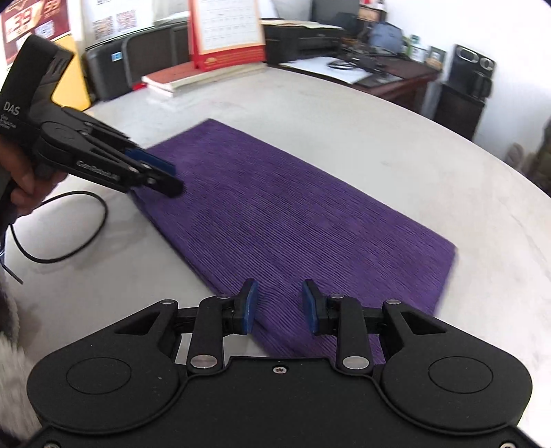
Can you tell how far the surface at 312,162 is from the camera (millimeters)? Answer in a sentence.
In this image, the depth of the surface at 312,162 is roughly 286 mm.
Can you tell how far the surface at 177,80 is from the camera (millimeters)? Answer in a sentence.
In this image, the depth of the surface at 177,80 is roughly 446 mm.
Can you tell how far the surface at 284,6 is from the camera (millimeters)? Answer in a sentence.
In this image, the depth of the surface at 284,6 is roughly 913 mm.
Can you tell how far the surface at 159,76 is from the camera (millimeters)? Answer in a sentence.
In this image, the depth of the surface at 159,76 is roughly 494 mm.
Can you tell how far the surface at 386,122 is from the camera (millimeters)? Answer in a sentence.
In this image, the depth of the surface at 386,122 is roughly 376 mm.
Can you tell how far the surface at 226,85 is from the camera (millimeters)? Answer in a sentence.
In this image, the depth of the surface at 226,85 is roughly 492 mm.
